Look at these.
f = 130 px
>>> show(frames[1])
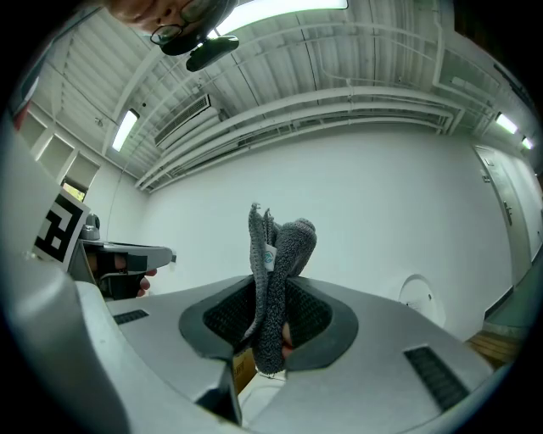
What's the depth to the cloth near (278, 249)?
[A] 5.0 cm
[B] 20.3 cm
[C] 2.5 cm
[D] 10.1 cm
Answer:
[D] 10.1 cm
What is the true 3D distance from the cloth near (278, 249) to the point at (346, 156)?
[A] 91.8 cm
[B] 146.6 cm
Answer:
[B] 146.6 cm
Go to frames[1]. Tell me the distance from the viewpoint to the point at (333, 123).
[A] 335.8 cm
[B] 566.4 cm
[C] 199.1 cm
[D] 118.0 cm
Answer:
[D] 118.0 cm
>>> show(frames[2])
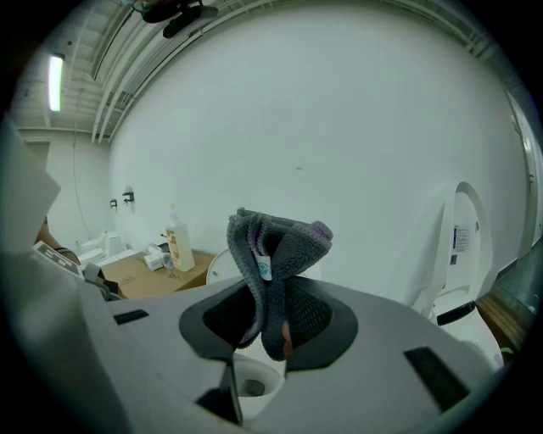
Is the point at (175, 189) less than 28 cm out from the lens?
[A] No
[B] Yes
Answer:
[A] No
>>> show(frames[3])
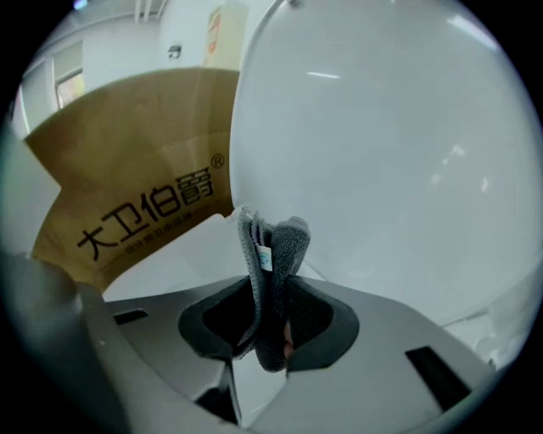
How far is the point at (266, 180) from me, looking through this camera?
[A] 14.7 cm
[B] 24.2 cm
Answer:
[A] 14.7 cm
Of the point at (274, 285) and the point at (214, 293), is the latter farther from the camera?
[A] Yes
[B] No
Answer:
[B] No
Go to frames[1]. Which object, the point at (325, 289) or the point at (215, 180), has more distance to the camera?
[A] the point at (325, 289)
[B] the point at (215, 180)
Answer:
[B] the point at (215, 180)
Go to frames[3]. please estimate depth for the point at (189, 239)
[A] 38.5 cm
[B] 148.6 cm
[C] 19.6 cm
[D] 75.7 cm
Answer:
[C] 19.6 cm
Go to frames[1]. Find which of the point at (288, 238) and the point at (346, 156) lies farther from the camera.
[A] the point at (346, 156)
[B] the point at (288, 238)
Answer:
[A] the point at (346, 156)
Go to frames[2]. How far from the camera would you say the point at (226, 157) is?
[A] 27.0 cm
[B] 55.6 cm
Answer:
[B] 55.6 cm
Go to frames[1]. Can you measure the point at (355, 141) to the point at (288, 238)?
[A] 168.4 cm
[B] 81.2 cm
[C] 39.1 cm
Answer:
[A] 168.4 cm
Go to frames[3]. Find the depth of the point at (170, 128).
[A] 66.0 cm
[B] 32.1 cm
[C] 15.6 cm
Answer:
[C] 15.6 cm
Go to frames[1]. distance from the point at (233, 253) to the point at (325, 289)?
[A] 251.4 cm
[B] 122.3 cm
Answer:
[B] 122.3 cm
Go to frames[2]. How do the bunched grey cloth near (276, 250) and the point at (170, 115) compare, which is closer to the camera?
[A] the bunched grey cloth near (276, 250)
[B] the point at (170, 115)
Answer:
[A] the bunched grey cloth near (276, 250)
